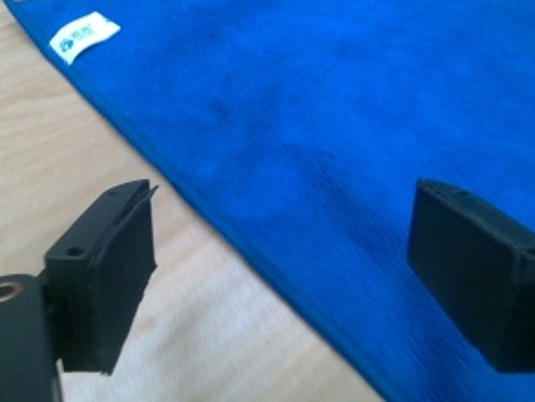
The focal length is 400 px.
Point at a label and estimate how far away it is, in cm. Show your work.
Location: (86, 31)
Opposite edges: (56, 52), (106, 18)
Span in pixels = sqrt((106 - 56)^2 + (52 - 18)^2) = 60 px
True span ≈ 3.4 cm
Distance from the camera = focal length * true span / span in pixels = 400 * 3.4 / 60 = 22.7 cm
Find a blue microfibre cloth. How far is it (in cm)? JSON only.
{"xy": [307, 84], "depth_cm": 19.3}
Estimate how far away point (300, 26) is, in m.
0.217
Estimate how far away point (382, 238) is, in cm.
15.0
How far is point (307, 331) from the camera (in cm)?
13.6
